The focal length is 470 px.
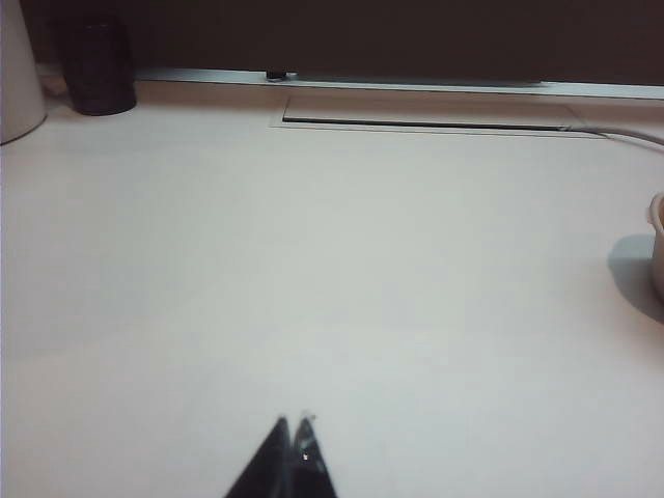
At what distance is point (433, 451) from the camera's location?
22.4 centimetres

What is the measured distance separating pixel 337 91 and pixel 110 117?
288 millimetres

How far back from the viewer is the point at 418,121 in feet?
1.857

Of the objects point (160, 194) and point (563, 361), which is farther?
point (160, 194)

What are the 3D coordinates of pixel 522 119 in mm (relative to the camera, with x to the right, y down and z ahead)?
(223, -160, 581)

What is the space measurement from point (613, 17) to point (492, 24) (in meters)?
0.148

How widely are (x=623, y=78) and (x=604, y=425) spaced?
1.848 feet

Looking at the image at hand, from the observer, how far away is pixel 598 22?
0.589 meters

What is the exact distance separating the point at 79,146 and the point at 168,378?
33.7cm

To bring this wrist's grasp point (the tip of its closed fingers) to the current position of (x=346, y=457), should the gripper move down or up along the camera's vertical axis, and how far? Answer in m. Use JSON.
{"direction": "down", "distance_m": 0.059}

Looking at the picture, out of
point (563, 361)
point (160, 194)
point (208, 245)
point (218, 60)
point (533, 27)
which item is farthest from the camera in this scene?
point (218, 60)

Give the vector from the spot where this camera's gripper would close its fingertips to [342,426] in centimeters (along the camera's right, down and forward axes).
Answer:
(1.0, 5.0, 13.9)

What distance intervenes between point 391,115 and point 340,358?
0.393m

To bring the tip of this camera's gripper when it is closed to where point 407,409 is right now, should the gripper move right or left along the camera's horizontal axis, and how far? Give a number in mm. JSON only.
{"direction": "right", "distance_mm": 43}

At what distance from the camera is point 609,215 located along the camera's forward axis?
404 millimetres

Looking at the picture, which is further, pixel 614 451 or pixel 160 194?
pixel 160 194

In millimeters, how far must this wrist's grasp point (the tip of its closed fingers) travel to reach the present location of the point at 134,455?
162

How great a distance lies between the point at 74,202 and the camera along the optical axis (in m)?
0.396

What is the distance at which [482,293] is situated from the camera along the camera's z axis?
0.318 m

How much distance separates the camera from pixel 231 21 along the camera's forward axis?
2.001ft

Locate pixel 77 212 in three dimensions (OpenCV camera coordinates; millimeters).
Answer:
(-215, -31, 386)

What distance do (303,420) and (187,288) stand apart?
129 millimetres

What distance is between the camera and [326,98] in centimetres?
62.6

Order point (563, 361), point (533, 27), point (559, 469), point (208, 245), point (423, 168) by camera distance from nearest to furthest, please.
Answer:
point (559, 469) → point (563, 361) → point (208, 245) → point (423, 168) → point (533, 27)

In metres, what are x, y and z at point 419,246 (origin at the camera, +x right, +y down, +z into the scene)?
(0.060, -0.003, 0.361)

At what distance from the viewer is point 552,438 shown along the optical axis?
0.761ft

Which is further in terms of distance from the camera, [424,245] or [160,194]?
[160,194]
